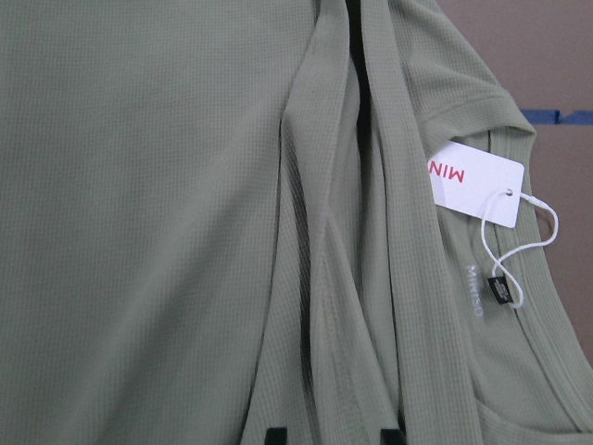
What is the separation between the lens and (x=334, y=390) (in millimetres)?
199

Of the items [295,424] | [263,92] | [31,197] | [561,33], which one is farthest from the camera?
[561,33]

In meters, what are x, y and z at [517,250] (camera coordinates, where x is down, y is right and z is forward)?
(0.015, 0.115, 0.223)

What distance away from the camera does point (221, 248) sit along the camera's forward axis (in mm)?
216

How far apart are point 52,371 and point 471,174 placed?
0.762 ft

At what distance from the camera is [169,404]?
19.4cm

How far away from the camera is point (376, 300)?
8.36 inches

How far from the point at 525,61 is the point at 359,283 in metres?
0.18

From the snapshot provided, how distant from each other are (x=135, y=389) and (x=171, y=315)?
36 mm

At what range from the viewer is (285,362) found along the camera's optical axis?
0.20 metres

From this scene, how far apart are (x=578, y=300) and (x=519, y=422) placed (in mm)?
73

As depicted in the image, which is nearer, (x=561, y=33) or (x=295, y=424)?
(x=295, y=424)

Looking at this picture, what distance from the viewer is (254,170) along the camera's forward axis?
0.23 m

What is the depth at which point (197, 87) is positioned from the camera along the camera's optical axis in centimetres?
24.4

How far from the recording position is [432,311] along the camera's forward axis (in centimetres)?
21.0

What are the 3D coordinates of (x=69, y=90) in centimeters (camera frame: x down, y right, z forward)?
(-7.2, -12.7, 23.7)

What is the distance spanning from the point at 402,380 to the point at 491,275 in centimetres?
7.3

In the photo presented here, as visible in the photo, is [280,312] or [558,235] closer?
[280,312]

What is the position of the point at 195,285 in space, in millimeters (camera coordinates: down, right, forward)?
(31, -50, 210)

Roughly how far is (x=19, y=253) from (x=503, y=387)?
240 millimetres

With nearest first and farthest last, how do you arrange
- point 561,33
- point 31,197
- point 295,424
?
point 295,424 < point 31,197 < point 561,33

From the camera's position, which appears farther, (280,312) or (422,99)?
(422,99)

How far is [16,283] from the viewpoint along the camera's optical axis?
7.97 inches
